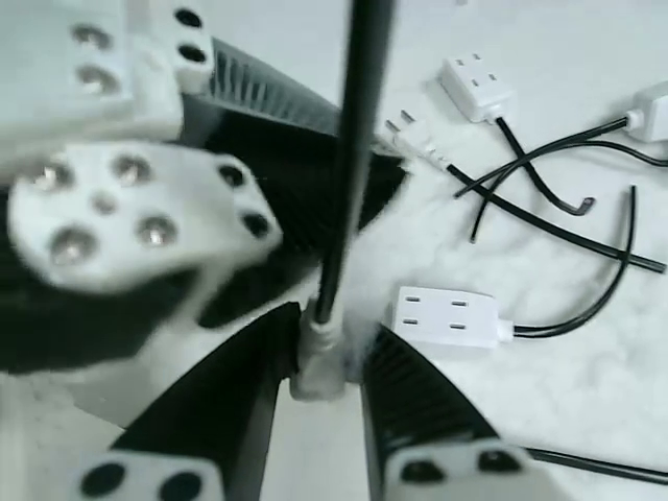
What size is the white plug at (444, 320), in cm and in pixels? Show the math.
True size ≈ 5.7 cm
Endpoints: (395, 316), (511, 326)
Apparent size = √((511 − 395)² + (326 − 316)²) = 116 px
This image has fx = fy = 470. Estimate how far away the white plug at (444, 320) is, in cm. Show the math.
Distance from the camera = focal length × true size / apparent size = 470 × 5.7 / 116 = 23.1 cm
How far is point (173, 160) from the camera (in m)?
0.077
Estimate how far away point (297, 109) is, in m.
0.111
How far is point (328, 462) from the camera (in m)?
0.210
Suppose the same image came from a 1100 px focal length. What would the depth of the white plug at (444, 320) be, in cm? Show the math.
Distance from the camera = focal length × true size / apparent size = 1100 × 5.7 / 116 = 54.1 cm
